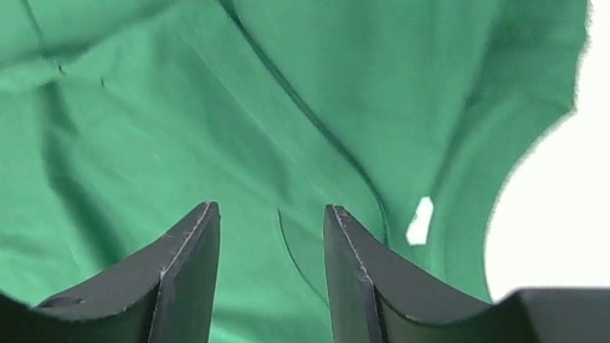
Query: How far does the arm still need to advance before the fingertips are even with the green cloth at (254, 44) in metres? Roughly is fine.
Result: about 0.13 metres
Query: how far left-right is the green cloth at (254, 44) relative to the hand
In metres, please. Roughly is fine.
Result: 0.01 metres to the left
